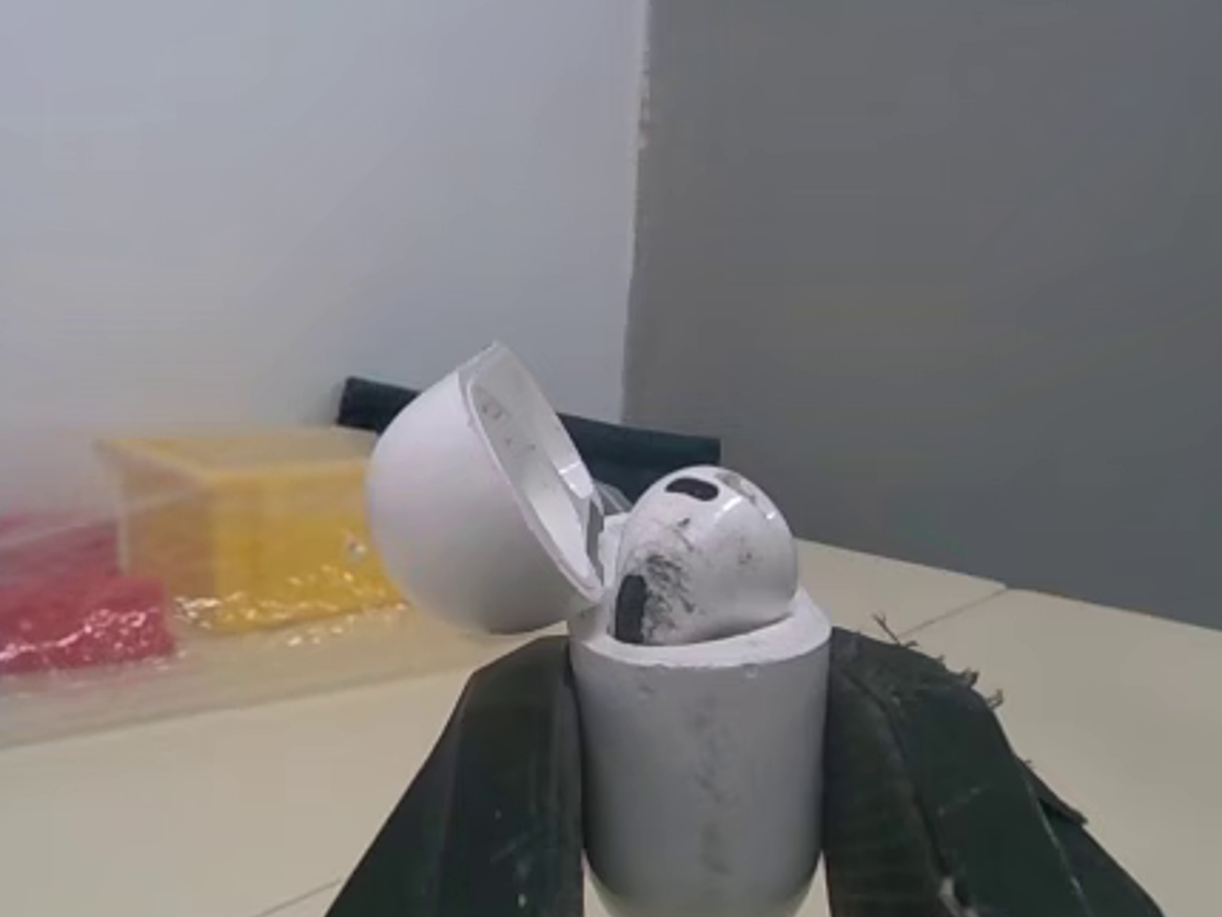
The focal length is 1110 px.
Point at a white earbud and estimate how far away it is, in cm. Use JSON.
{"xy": [707, 568], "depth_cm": 8.3}
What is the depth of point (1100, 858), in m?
0.07
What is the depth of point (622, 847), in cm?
8.4
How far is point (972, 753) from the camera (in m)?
0.07
